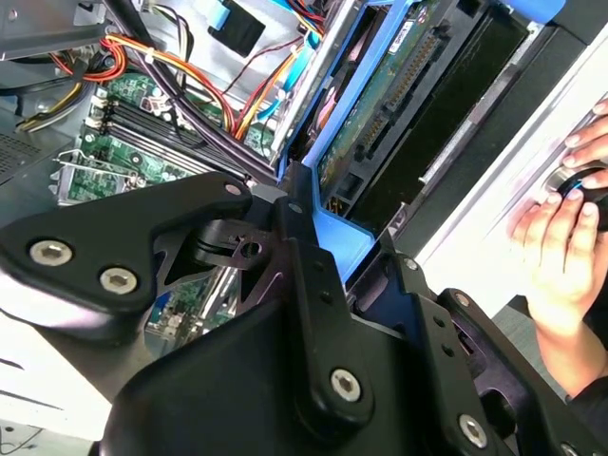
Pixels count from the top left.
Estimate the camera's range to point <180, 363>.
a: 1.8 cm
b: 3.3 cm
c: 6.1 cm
c: 6.1 cm
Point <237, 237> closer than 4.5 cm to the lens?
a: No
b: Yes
a: No
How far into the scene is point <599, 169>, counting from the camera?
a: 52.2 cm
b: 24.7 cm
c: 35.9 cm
c: 35.9 cm
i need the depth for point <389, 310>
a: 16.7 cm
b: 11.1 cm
b: 11.1 cm
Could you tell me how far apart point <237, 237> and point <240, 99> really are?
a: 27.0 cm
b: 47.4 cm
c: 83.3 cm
a: 27.0 cm
